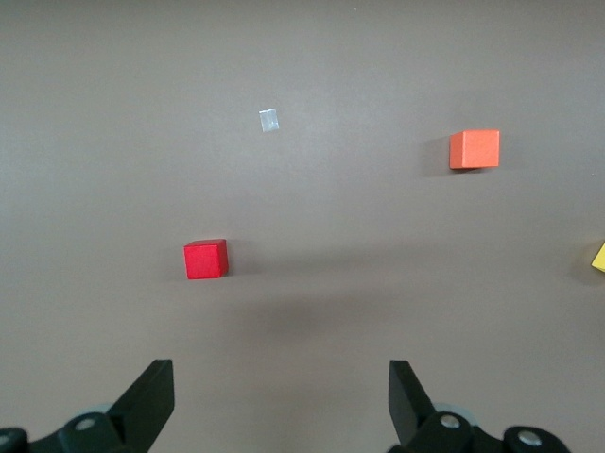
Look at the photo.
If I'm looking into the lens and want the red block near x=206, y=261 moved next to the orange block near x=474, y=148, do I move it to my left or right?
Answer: Left.
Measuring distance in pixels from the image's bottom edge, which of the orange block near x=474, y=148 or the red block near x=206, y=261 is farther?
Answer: The orange block.
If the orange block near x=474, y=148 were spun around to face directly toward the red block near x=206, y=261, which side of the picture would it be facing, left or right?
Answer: Left.
